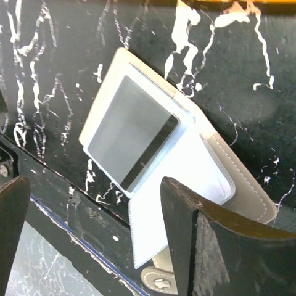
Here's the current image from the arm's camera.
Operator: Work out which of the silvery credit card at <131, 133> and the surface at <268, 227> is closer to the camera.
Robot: The surface at <268, 227> is closer.
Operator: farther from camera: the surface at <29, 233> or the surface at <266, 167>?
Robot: The surface at <29, 233> lies farther out.
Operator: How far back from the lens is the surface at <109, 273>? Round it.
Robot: I'd say 30 cm.
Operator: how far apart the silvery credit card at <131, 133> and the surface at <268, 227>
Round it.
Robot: Looks like 14 cm.
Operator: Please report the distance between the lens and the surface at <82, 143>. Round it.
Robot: Its depth is about 26 cm.
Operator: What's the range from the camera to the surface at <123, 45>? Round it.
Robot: 21 cm or so.
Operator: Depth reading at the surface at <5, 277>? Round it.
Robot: Its depth is about 10 cm.
